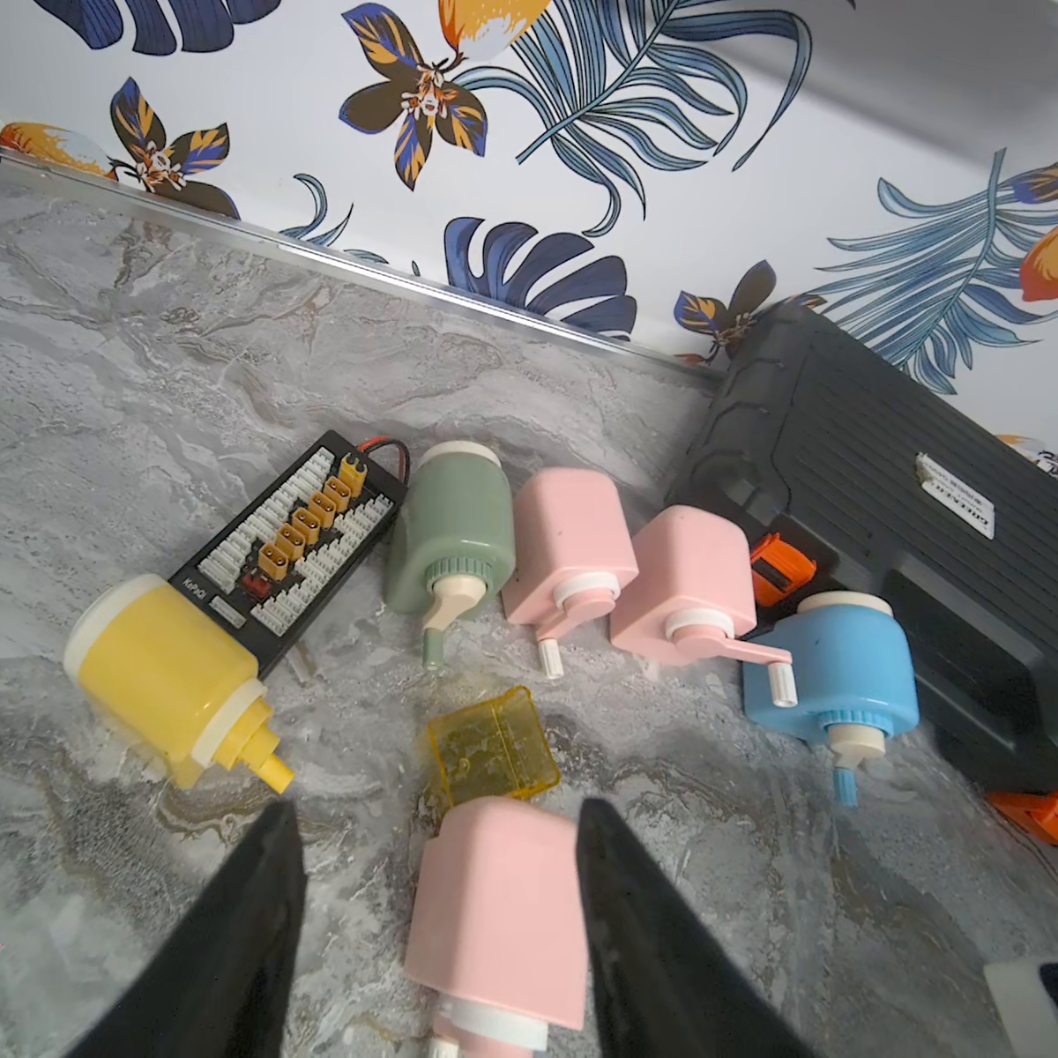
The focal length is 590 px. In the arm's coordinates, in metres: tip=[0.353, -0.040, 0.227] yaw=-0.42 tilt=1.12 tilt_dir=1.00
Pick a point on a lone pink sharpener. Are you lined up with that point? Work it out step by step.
Lone pink sharpener: pixel (486, 906)
Where the gripper would land, going straight down: (295, 913)
Gap right in the picture: about 0.060 m
Gap up in the picture: about 0.000 m
Picture right, in the arm's axes = (cos(yaw), sin(yaw)) = (cos(-0.42), sin(-0.42)) = (0.913, -0.408)
Picture up, in the arm's axes = (-sin(yaw), cos(yaw)) = (0.408, 0.913)
Move = gap right * picture right + gap up * picture up = 0.060 * (0.913, -0.408) + 0.000 * (0.408, 0.913) = (0.055, -0.024) m
Target = tip + move = (0.353, -0.040) + (0.055, -0.024) = (0.408, -0.064) m
Distance to move = sqrt(0.055^2 + (-0.024)^2) = 0.060 m
Lined up (within 0.02 m)? 0.060 >= 0.02, so no
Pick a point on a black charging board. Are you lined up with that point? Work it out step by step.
Black charging board: pixel (302, 532)
Where the gripper would land, going straight down: (295, 913)
Gap right in the picture: about -0.024 m
Gap up in the picture: about 0.168 m
Picture right, in the arm's axes = (cos(yaw), sin(yaw)) = (cos(-0.42), sin(-0.42)) = (0.913, -0.408)
Picture up, in the arm's axes = (-sin(yaw), cos(yaw)) = (0.408, 0.913)
Move = gap right * picture right + gap up * picture up = -0.024 * (0.913, -0.408) + 0.168 * (0.408, 0.913) = (0.047, 0.163) m
Target = tip + move = (0.353, -0.040) + (0.047, 0.163) = (0.400, 0.123) m
Distance to move = sqrt(0.047^2 + 0.163^2) = 0.170 m
Lined up (within 0.02 m)? 0.170 >= 0.02, so no
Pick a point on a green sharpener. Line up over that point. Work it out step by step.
Green sharpener: pixel (444, 535)
Where the gripper would land, going straight down: (295, 913)
Gap right in the picture: about 0.042 m
Gap up in the picture: about 0.143 m
Picture right, in the arm's axes = (cos(yaw), sin(yaw)) = (cos(-0.42), sin(-0.42)) = (0.913, -0.408)
Picture up, in the arm's axes = (-sin(yaw), cos(yaw)) = (0.408, 0.913)
Move = gap right * picture right + gap up * picture up = 0.042 * (0.913, -0.408) + 0.143 * (0.408, 0.913) = (0.097, 0.113) m
Target = tip + move = (0.353, -0.040) + (0.097, 0.113) = (0.450, 0.073) m
Distance to move = sqrt(0.097^2 + 0.113^2) = 0.149 m
Lined up already (within 0.02 m)? 0.149 >= 0.02, so no
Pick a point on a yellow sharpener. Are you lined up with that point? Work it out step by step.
Yellow sharpener: pixel (166, 682)
Where the gripper would land, going straight down: (295, 913)
Gap right in the picture: about -0.065 m
Gap up in the picture: about 0.063 m
Picture right, in the arm's axes = (cos(yaw), sin(yaw)) = (cos(-0.42), sin(-0.42)) = (0.913, -0.408)
Picture up, in the arm's axes = (-sin(yaw), cos(yaw)) = (0.408, 0.913)
Move = gap right * picture right + gap up * picture up = -0.065 * (0.913, -0.408) + 0.063 * (0.408, 0.913) = (-0.034, 0.084) m
Target = tip + move = (0.353, -0.040) + (-0.034, 0.084) = (0.319, 0.044) m
Distance to move = sqrt((-0.034)^2 + 0.084^2) = 0.091 m
Lined up (within 0.02 m)? 0.091 >= 0.02, so no
